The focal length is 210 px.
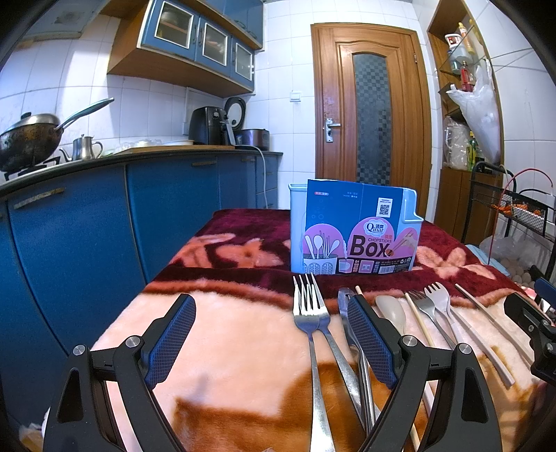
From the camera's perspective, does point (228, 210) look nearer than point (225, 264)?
No

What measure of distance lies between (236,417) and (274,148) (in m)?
1.68

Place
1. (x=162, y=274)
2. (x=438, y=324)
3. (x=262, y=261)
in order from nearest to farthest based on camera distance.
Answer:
(x=438, y=324)
(x=162, y=274)
(x=262, y=261)

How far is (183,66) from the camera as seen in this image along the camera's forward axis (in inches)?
32.07

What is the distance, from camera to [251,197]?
4.133 feet

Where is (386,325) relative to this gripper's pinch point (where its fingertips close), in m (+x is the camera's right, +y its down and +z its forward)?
(0.049, 0.003, -0.053)

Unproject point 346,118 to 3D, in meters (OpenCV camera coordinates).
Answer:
(0.512, -0.841, 1.280)

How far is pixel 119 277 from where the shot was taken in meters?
0.52

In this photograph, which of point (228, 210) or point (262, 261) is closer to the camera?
point (262, 261)

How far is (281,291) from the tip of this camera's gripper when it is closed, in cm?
10.6

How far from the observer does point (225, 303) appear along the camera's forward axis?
0.21 meters

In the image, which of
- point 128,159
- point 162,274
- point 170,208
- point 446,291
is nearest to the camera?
point 446,291

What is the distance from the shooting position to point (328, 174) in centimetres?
146.9

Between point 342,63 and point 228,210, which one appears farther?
point 342,63

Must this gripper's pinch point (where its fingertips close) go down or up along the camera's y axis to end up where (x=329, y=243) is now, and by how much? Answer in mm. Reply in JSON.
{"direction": "up", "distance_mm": 28}

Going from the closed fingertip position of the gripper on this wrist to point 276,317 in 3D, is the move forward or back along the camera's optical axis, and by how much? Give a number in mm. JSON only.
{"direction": "forward", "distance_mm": 64}

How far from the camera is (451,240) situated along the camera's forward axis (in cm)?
35.9

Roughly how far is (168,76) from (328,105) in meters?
1.09

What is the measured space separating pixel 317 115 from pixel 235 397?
161.7 centimetres

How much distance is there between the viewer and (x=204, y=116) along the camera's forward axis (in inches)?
41.64

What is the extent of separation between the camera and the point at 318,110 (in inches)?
52.22

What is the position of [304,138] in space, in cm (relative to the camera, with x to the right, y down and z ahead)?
(23.0, -73.7, 146.2)

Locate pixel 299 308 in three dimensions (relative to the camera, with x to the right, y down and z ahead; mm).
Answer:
(25, 68, 198)

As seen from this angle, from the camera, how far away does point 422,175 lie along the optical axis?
121.6 centimetres

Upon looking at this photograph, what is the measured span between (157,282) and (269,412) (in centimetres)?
21.2

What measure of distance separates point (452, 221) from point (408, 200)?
3.270ft

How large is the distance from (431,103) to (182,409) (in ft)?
6.02
